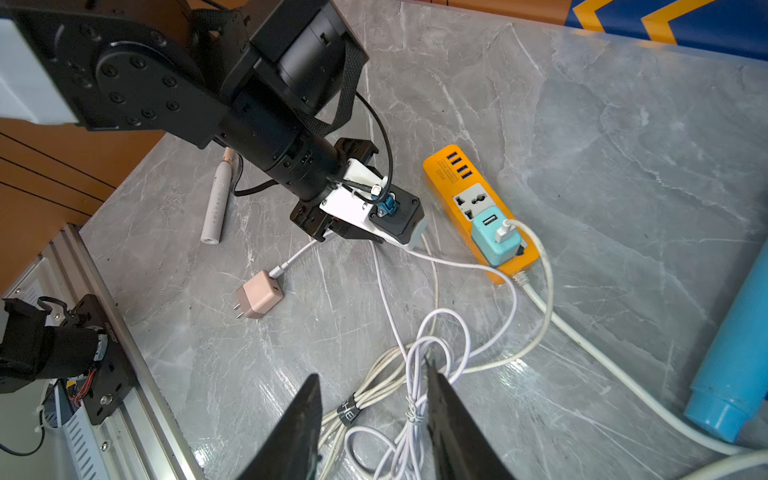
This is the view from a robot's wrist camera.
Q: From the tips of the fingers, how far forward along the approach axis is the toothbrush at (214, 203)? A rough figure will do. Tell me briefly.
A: Close to 34 centimetres.
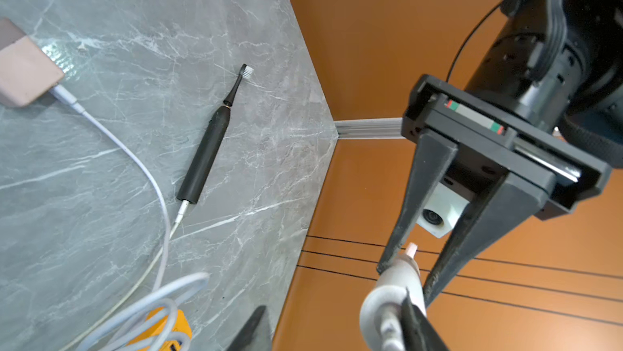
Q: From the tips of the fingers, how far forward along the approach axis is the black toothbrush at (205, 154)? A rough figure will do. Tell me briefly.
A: Close to 26 centimetres.
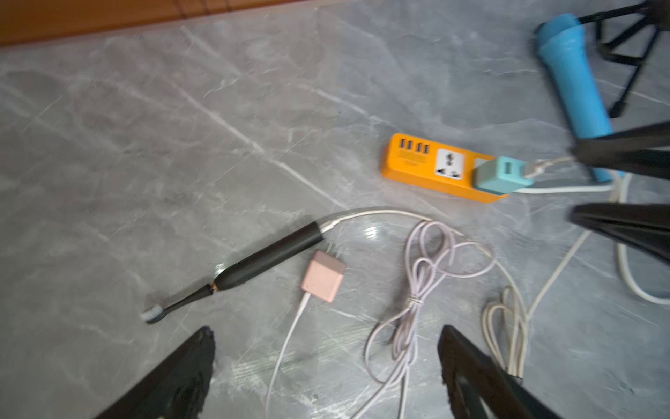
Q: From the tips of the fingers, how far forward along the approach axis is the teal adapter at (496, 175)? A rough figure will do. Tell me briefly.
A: Close to 18 centimetres.
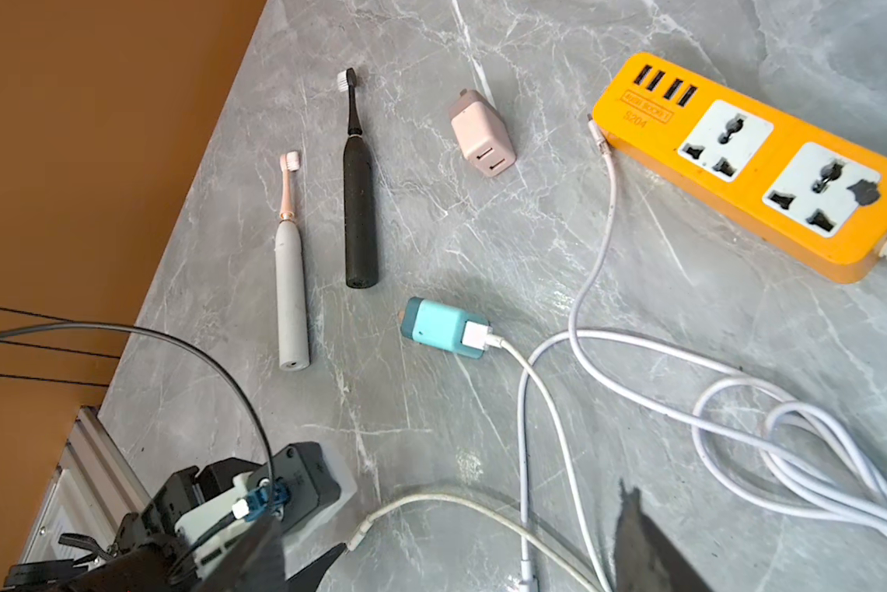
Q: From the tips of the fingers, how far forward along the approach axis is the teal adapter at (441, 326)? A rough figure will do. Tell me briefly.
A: Close to 23 centimetres.
